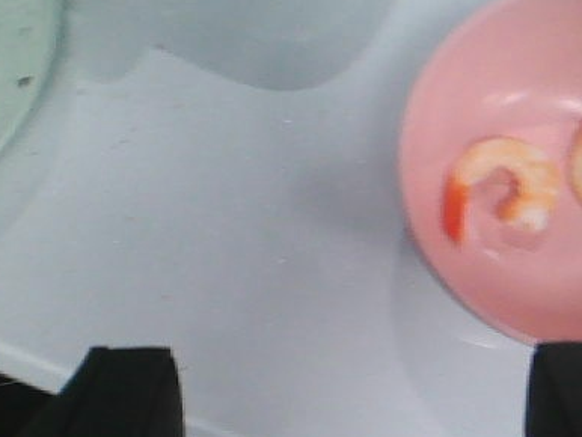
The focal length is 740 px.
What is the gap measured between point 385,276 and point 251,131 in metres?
0.081

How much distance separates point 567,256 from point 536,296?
2.3 centimetres

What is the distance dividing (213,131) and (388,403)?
130 mm

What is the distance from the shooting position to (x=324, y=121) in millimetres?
306

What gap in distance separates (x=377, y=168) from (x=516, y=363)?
9.5 cm

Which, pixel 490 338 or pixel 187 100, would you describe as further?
pixel 187 100

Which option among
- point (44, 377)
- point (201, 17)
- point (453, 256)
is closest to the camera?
point (453, 256)

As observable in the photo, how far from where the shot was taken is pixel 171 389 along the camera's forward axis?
104mm

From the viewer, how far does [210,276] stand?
297mm

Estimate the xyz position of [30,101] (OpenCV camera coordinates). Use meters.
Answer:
(-0.100, -0.045, 0.295)

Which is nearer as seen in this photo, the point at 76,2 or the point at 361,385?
the point at 361,385

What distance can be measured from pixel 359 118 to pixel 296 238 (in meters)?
0.057

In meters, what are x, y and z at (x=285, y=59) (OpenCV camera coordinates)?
(-0.002, -0.067, 0.311)

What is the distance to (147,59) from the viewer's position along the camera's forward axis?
31.3 cm

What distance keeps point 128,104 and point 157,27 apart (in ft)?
0.116

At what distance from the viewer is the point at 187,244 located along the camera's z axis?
0.982 ft

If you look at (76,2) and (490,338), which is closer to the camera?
(490,338)

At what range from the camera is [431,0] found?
31.3cm

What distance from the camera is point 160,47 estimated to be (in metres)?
0.314

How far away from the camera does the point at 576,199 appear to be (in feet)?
0.933

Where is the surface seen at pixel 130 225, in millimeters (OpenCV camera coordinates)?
(-64, 3, 302)

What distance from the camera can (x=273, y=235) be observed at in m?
0.299

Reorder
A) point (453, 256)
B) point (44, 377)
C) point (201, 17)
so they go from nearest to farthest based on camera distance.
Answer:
point (453, 256) → point (44, 377) → point (201, 17)
